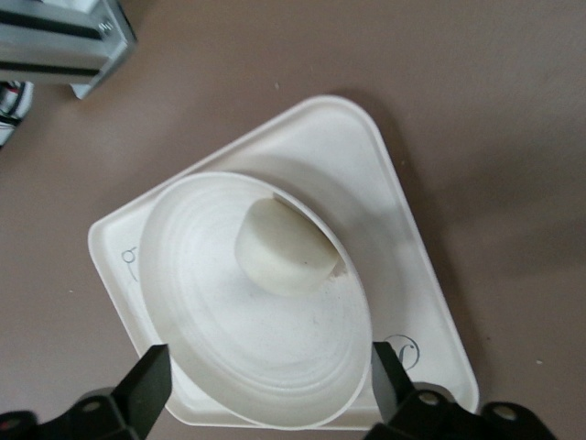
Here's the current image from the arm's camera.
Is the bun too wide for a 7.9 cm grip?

no

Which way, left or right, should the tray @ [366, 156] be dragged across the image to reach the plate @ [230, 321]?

left

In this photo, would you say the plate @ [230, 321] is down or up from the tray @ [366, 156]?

down

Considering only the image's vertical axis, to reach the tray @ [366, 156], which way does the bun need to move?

up

